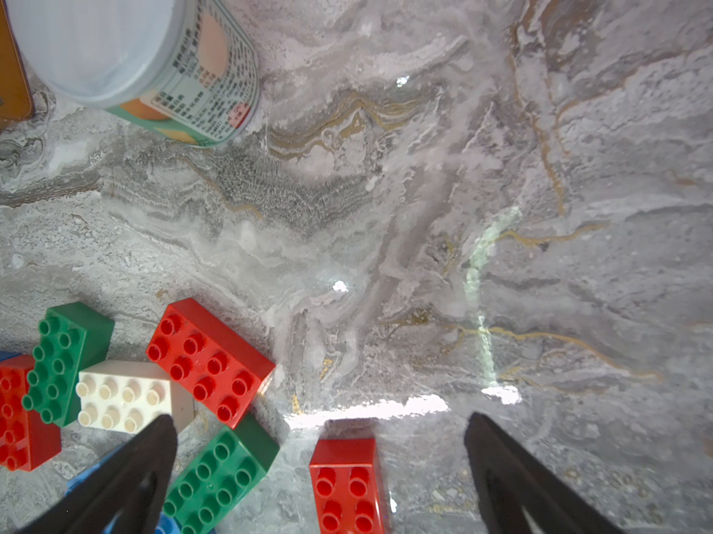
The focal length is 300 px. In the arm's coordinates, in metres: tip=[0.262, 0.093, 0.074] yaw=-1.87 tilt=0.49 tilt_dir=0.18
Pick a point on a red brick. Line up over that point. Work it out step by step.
Red brick: at (346, 486)
Spot straight below the gripper: (349, 361)
Error right in the picture ≈ 0.002 m
Error up in the picture ≈ -0.051 m
Picture right, in the arm's axes = (cos(yaw), sin(yaw)) = (cos(-1.87), sin(-1.87)) = (-0.295, -0.956)
Picture up, in the arm's axes = (-sin(yaw), cos(yaw)) = (0.956, -0.295)
Move = error right · picture right + error up · picture up = 0.002 · (-0.295, -0.956) + (-0.051) · (0.956, -0.295) = (-0.049, 0.013) m
Target = tip + move = (0.262, 0.093) + (-0.049, 0.013) = (0.213, 0.106) m
Distance to move = √((-0.049)² + 0.013²) = 0.051 m
Lined up already (within 0.02 m)? 0.051 ≥ 0.02, so no
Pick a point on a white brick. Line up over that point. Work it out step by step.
White brick: at (124, 397)
Spot straight below the gripper: (349, 361)
Error right in the picture ≈ -0.123 m
Error up in the picture ≈ -0.023 m
Picture right, in the arm's axes = (cos(yaw), sin(yaw)) = (cos(-1.87), sin(-1.87)) = (-0.295, -0.956)
Picture up, in the arm's axes = (-sin(yaw), cos(yaw)) = (0.956, -0.295)
Move = error right · picture right + error up · picture up = -0.123 · (-0.295, -0.956) + (-0.023) · (0.956, -0.295) = (0.014, 0.124) m
Target = tip + move = (0.262, 0.093) + (0.014, 0.124) = (0.276, 0.217) m
Distance to move = √(0.014² + 0.124²) = 0.125 m
Lined up already (within 0.02 m)? 0.125 ≥ 0.02, so no
